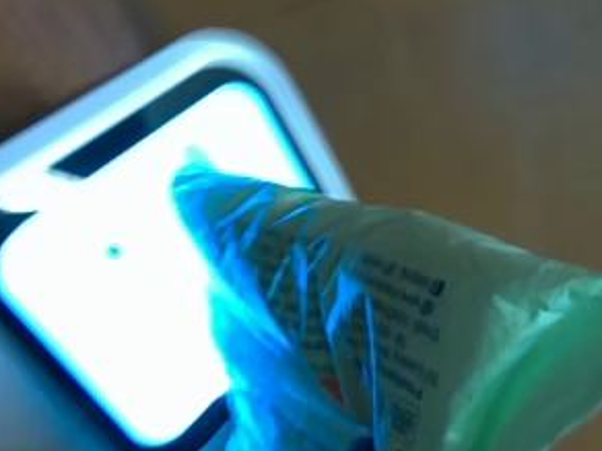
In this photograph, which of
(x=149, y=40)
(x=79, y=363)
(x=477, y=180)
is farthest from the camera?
(x=149, y=40)

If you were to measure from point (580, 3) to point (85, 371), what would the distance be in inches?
6.63

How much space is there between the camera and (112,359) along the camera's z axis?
0.478ft

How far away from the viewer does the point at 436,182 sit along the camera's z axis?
0.797 feet

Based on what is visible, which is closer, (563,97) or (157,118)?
(157,118)

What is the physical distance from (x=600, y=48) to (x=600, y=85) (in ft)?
0.038

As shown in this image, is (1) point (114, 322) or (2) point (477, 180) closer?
(1) point (114, 322)

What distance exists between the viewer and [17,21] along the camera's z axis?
22.7cm

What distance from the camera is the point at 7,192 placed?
0.134 metres

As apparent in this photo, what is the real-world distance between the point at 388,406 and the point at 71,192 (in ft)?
0.282

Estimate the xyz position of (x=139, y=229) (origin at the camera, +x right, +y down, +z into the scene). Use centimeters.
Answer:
(-3.3, 0.1, 15.0)

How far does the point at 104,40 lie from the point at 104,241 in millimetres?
128

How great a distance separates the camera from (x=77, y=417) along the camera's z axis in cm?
14.3

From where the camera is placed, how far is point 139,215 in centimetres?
15.0

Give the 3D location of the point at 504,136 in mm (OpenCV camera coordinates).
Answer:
(70, -31, 223)

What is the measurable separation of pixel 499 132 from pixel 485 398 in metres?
0.166

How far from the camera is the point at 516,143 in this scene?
222 mm

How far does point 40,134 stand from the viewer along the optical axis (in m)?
0.139

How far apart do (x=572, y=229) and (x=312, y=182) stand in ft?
0.340

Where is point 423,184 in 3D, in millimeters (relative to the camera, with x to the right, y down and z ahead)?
(46, -15, 246)

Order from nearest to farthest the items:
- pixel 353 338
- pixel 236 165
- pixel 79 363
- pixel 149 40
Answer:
1. pixel 353 338
2. pixel 79 363
3. pixel 236 165
4. pixel 149 40

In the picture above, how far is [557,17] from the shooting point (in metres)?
0.199

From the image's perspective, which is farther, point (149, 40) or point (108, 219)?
point (149, 40)
